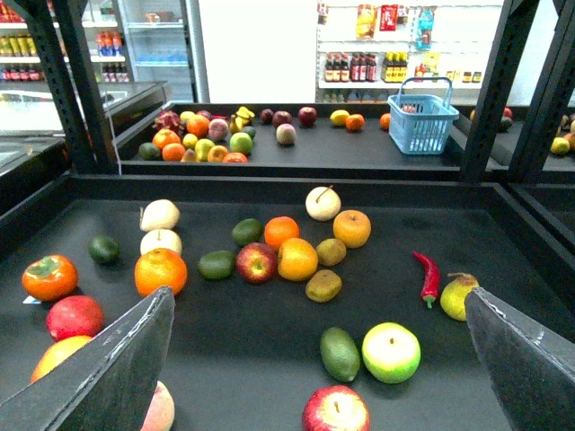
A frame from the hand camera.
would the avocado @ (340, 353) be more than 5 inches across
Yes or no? no
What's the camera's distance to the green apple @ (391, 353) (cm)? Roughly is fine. about 51 centimeters
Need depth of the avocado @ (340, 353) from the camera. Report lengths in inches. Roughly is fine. about 21 inches
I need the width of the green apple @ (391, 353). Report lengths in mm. about 84 millimeters
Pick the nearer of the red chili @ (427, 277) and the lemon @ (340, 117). the red chili
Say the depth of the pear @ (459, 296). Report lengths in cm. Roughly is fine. about 61 centimeters
